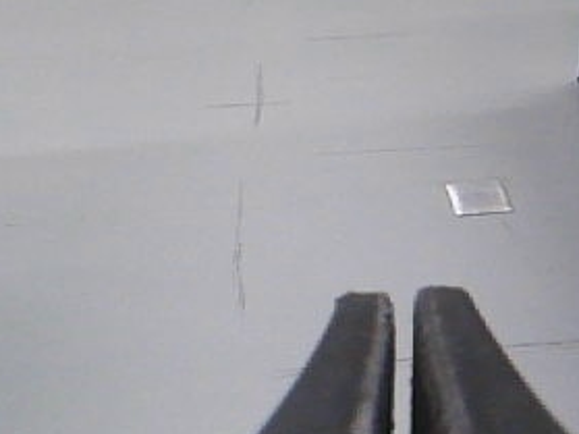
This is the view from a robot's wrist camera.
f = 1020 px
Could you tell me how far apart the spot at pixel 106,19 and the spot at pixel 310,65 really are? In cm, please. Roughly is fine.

approx 75 cm

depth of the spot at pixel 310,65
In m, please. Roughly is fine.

Depth: 2.72 m.

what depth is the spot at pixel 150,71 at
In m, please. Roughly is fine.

I'd estimate 2.75 m.

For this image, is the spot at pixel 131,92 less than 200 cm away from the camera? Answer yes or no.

No

